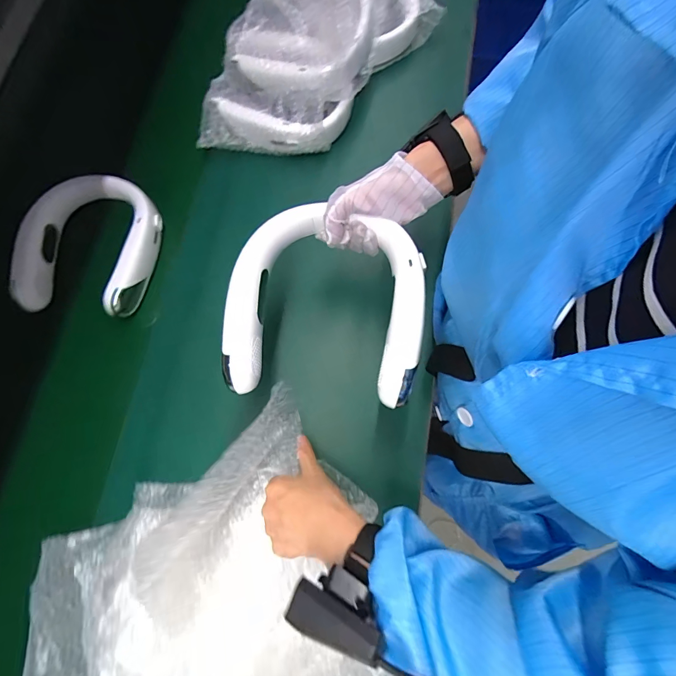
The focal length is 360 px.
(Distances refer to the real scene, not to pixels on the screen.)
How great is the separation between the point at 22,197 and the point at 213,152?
518mm

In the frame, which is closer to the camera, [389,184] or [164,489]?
[389,184]

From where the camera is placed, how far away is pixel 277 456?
40.4cm

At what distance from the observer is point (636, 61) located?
16.1 cm

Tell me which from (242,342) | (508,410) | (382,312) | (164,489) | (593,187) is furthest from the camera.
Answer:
(382,312)

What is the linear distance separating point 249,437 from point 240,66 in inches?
21.50

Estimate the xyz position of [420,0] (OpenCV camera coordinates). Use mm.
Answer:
(135, -551, 592)

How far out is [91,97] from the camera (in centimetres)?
72.6

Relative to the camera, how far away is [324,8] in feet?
1.758

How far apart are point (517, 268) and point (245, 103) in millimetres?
502

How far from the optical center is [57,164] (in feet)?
2.576

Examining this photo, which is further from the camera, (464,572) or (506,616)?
(464,572)

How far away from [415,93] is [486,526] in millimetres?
723

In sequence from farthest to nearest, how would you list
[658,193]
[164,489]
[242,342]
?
[164,489] > [242,342] > [658,193]

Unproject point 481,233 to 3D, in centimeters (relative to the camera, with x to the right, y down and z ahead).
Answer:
(10.5, -7.6, 26.7)

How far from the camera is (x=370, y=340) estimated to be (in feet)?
1.873

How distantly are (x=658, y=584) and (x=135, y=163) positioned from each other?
106.3cm

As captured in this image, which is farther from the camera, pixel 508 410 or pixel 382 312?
pixel 382 312

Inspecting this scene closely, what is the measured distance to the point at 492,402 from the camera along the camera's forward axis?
22.5cm

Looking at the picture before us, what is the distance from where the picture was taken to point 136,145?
82.9cm

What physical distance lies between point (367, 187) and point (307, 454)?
28.0cm

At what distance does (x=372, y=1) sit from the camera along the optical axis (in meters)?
0.523

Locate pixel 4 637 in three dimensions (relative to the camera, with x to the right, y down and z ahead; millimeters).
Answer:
(-482, 432, 525)
